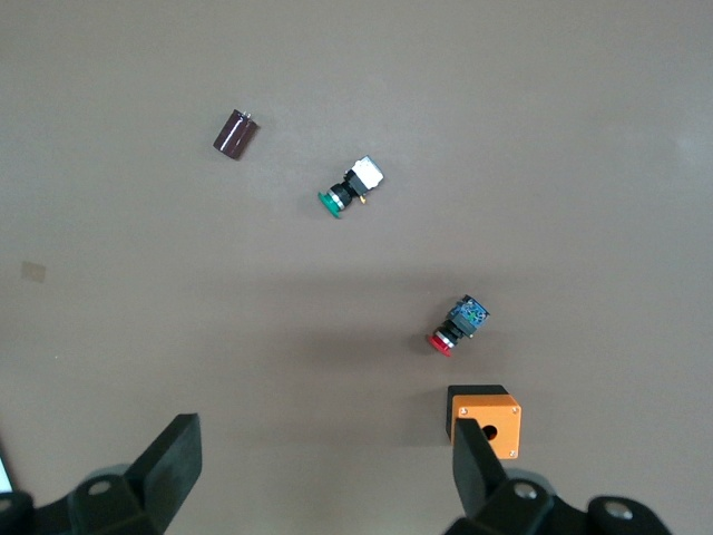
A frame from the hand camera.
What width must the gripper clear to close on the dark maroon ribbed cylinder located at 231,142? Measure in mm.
31 mm
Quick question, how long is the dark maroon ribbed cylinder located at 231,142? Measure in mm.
54 mm
